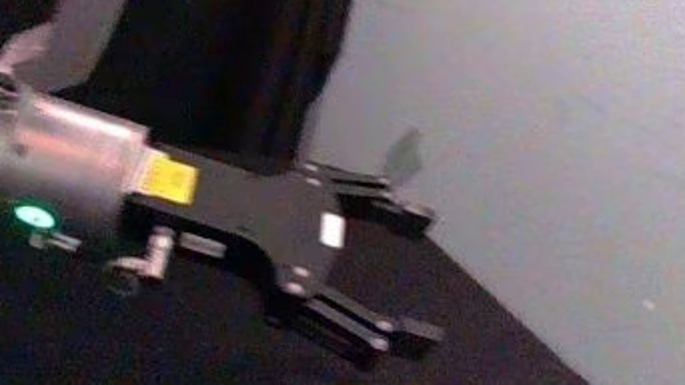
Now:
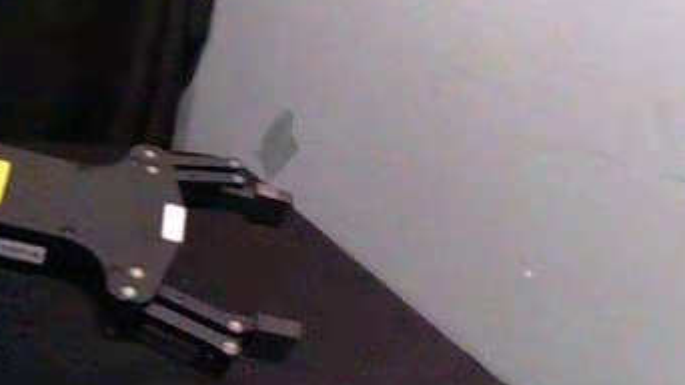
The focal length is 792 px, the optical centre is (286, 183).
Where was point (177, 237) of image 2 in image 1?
[335, 243]
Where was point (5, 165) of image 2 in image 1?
[192, 170]
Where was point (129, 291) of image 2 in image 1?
[294, 287]
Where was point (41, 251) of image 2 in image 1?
[220, 246]
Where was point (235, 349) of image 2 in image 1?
[383, 346]
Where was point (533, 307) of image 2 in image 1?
[650, 336]
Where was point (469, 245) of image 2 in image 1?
[588, 271]
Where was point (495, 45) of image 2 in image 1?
[628, 79]
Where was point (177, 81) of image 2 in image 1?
[306, 93]
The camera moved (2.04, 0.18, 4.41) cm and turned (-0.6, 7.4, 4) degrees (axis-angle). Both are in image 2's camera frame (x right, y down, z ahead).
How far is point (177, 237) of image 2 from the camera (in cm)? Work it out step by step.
Match in image 1: (335, 243)
Lens distortion: small
Corrected for the turn = (335, 243) rotated by (0.6, -7.4, -4) degrees = (236, 235)
Disparity in x = 236 - 177 = 59 px
Pixels from centre = 236 - 286 = -50 px
Depth = (focal length * move right - pixels from centre * move ahead) / disparity = (792 * 2.04 - (-50) * 4.41) / 59 = (1615.68 - (-220.5)) / 59 = 1836.18 / 59 = 31.1 cm
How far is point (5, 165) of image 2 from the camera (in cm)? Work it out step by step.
Match in image 1: (192, 170)
Lens distortion: small
Corrected for the turn = (192, 170) rotated by (0.6, -7.4, -4) degrees = (85, 172)
Disparity in x = 85 - 5 = 80 px
Pixels from centre = 85 - 286 = -201 px
Depth = (focal length * move right - pixels from centre * move ahead) / disparity = (792 * 2.04 - (-201) * 4.41) / 80 = (1615.68 - (-886.41)) / 80 = 2502.09 / 80 = 31.3 cm
